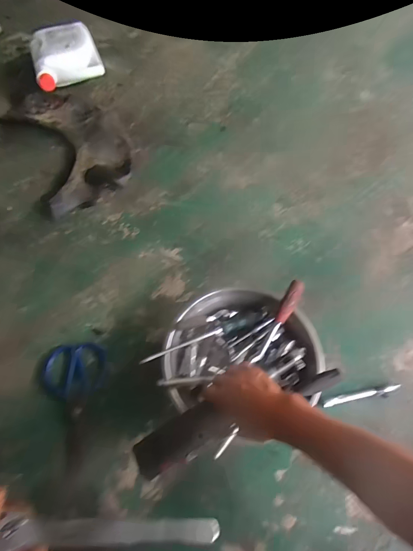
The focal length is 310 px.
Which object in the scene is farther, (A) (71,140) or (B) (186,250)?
(A) (71,140)

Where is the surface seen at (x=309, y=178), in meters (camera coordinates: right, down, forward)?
(0.299, -0.280, 0.883)

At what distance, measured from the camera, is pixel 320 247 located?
0.708m

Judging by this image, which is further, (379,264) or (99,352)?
(379,264)

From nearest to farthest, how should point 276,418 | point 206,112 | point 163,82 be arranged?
point 276,418 < point 206,112 < point 163,82

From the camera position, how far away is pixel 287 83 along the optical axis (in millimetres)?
1073

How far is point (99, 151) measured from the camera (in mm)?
895

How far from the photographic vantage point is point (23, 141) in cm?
103.2

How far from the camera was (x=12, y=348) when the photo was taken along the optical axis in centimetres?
65.1

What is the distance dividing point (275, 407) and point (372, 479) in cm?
12.1

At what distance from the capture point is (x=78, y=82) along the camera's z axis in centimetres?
103.4

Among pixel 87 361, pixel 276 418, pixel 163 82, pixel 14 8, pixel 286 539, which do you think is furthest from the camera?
pixel 14 8

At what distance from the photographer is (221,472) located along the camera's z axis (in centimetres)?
50.4

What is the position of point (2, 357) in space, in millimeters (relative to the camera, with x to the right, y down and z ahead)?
(-429, 173, 641)

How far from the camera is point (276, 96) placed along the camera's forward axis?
3.355 feet

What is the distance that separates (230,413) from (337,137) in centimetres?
87.3

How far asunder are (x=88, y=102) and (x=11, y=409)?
0.923 m

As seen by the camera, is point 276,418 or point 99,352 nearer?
point 276,418

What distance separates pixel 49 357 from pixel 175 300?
0.892ft

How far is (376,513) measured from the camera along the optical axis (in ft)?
0.897

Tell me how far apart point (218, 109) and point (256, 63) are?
1.034 feet

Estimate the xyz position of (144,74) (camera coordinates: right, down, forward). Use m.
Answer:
(-0.224, -0.722, 1.097)

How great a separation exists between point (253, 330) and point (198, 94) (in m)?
0.842
